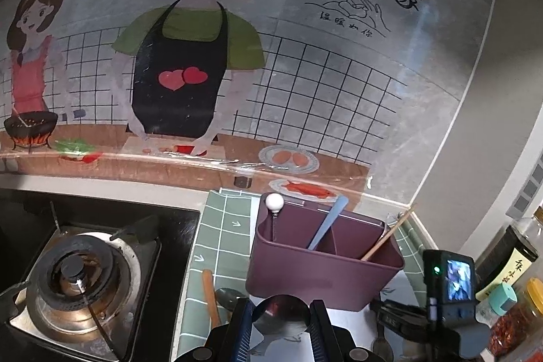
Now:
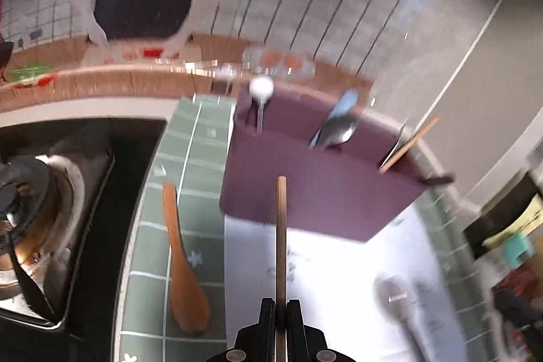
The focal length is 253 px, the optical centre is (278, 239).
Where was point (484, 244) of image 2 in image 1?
[473, 298]
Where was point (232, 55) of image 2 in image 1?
[250, 154]
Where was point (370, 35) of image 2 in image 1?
[363, 128]
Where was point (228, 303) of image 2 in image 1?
[252, 357]
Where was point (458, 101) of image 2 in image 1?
[444, 173]
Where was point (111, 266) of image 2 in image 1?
[166, 328]
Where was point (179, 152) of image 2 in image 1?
[213, 241]
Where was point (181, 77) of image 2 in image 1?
[209, 172]
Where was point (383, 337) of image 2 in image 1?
out of view
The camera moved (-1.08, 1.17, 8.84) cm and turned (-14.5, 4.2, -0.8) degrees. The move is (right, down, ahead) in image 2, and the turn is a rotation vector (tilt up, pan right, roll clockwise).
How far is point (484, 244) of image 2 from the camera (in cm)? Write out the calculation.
In image 1: (473, 298)
Lens distortion: too large to triangulate
Depth by eye: about 34.0 cm
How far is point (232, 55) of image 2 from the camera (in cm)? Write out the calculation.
In image 1: (250, 154)
Lens distortion: too large to triangulate
Depth by eye: about 30.3 cm
